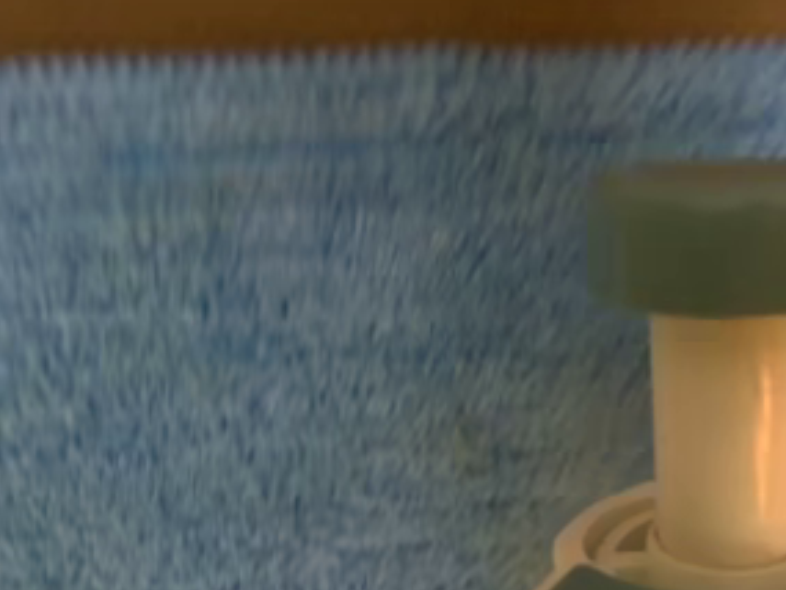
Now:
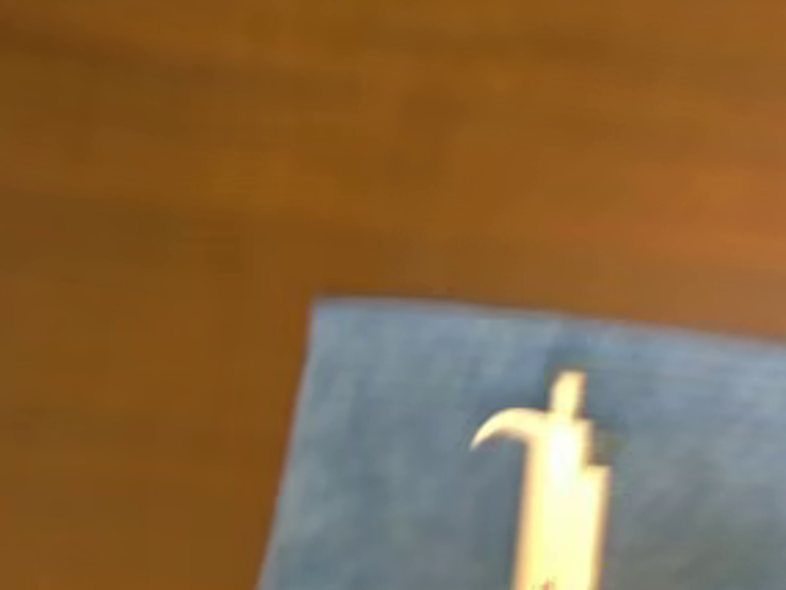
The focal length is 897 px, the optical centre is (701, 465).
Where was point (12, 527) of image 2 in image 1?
out of view
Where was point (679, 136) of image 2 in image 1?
out of view
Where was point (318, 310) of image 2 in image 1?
out of view
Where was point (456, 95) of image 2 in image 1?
out of view
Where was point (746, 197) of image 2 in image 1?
out of view
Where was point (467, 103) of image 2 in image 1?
out of view
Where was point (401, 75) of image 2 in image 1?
out of view
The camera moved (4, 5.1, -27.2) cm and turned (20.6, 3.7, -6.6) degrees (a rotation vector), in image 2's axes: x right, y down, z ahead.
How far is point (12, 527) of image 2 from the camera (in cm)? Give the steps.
Match in image 1: out of view, so can't triangulate
Depth by eye ≈ 40.5 cm
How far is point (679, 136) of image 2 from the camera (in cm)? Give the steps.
Match in image 1: out of view, so can't triangulate
Depth by eye ≈ 41.4 cm
